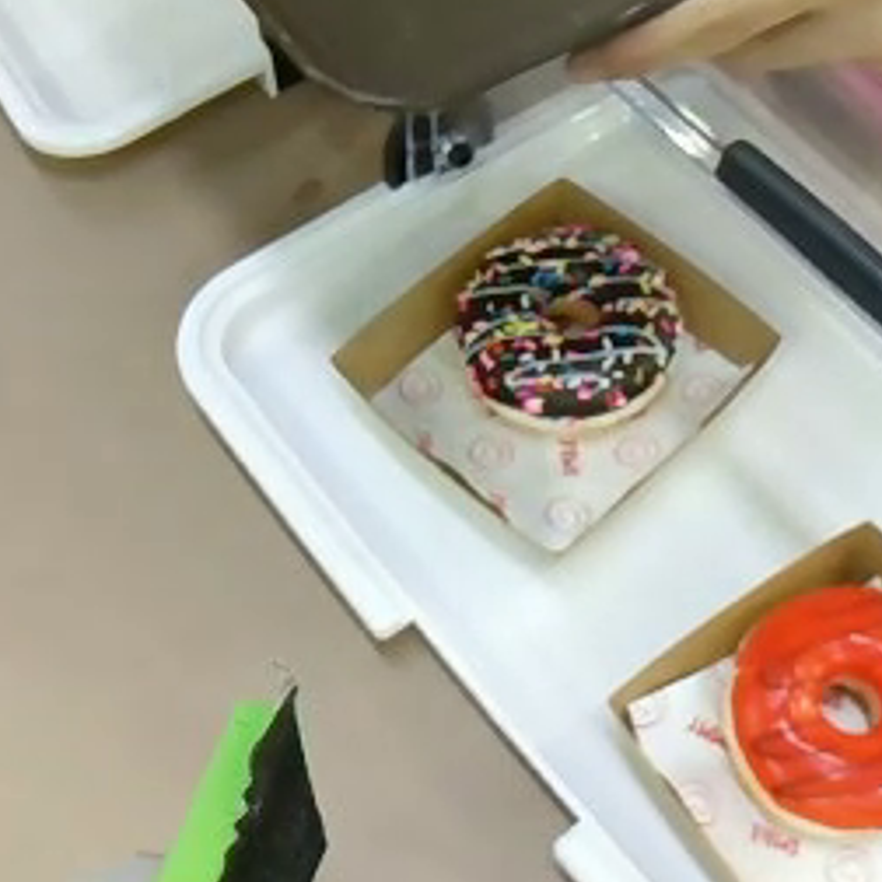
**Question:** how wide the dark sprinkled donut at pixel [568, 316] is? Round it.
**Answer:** 4 inches or so.

